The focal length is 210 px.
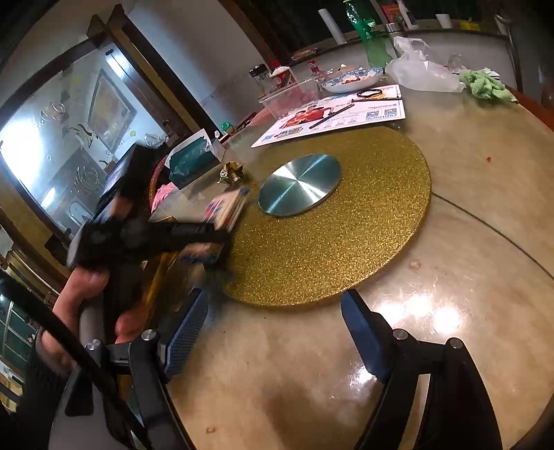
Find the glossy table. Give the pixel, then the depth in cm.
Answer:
(409, 312), 13.0 cm

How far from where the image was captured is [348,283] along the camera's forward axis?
0.16 m

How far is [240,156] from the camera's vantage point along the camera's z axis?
49.8 centimetres

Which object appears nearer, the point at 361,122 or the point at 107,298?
the point at 107,298

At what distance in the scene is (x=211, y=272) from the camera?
253 millimetres

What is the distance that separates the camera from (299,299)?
0.17 metres

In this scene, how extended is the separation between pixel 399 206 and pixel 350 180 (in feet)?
0.24

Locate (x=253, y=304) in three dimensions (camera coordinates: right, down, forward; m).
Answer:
(-0.020, 0.066, 0.194)

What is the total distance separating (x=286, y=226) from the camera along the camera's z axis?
0.23 meters

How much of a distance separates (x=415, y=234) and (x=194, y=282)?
283 mm

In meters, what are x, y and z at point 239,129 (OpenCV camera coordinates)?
(-0.125, -0.368, 0.676)

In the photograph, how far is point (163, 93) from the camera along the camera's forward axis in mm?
1257

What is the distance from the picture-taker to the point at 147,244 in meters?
0.14

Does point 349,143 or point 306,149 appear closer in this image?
point 349,143

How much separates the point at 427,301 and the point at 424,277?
0.02 m

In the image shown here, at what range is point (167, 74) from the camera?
1236mm

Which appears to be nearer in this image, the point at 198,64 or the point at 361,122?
the point at 361,122

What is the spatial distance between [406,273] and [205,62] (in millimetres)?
2042
